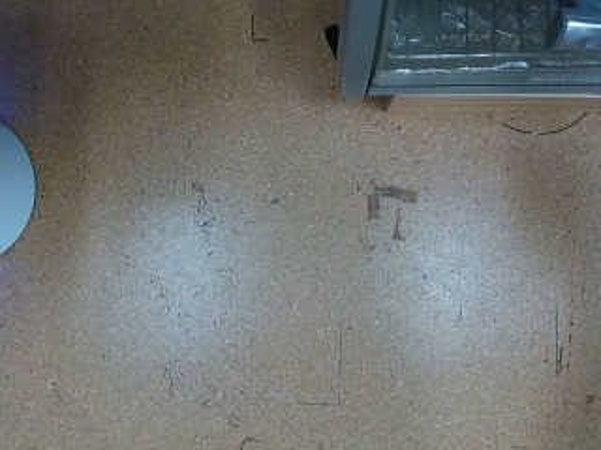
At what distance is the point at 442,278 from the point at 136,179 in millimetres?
291

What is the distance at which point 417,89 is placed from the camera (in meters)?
0.437

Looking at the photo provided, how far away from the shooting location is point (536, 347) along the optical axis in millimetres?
516

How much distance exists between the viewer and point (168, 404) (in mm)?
521

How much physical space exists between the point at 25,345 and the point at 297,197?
28.0 centimetres

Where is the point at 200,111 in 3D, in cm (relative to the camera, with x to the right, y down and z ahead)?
(-9.9, -10.1, 52.1)

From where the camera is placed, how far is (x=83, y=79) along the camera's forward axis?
1.717 feet

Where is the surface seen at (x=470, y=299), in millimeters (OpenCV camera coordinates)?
(144, 69, 517)

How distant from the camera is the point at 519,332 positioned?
51.7 centimetres

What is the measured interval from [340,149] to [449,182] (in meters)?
0.103

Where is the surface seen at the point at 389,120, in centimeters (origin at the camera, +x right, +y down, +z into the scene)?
(7.2, -9.2, 51.8)

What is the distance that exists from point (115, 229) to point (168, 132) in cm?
10.1

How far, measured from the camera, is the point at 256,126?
521mm

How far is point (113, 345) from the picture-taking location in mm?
522

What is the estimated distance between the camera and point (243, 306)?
1.704ft

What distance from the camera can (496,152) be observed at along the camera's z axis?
1.695ft

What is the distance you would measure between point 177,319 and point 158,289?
0.105ft

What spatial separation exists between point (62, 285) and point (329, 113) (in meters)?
0.287
